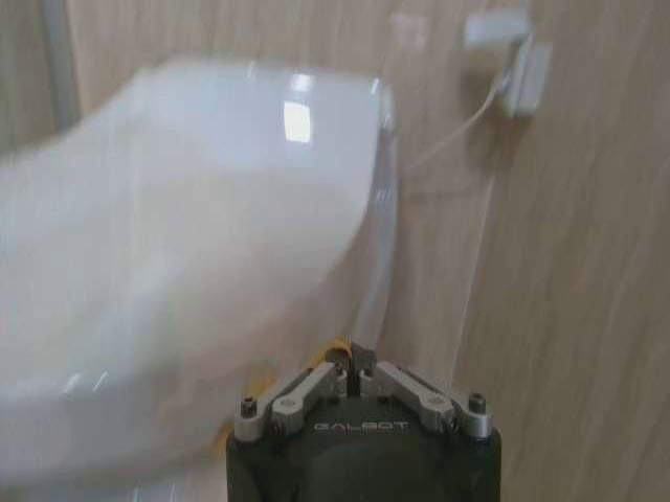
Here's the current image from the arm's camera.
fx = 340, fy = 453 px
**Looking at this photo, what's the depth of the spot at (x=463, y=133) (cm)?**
70.8 cm

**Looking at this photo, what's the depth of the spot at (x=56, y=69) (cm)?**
77.6 cm

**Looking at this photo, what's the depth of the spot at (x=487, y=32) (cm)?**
57.1 cm

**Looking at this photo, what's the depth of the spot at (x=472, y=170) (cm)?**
72.2 cm

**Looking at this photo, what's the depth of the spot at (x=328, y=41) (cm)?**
71.4 cm

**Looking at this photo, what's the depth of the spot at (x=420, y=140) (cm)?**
73.7 cm

